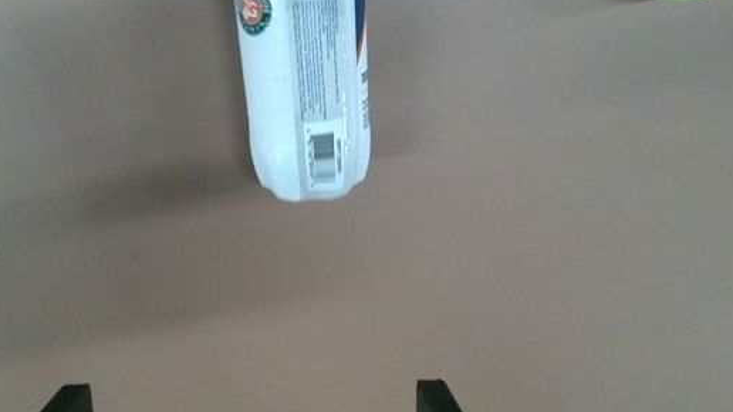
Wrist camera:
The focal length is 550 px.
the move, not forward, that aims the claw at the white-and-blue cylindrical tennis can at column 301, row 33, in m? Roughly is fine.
right: 0.02 metres and up: 0.13 metres
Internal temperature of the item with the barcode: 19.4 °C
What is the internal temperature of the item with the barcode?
Its internal temperature is 19.4 °C.
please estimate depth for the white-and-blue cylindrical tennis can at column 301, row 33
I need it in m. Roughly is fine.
roughly 0.29 metres
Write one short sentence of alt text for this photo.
A white container with a printed label and barcode lies near the top of a plain brownish surface, with two dark gripper tips at the bottom edge.
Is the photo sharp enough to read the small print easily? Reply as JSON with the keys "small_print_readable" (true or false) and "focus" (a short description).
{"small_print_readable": false, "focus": "slightly soft and grainy"}
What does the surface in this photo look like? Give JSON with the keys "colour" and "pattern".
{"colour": "brownish tan", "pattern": "plain"}
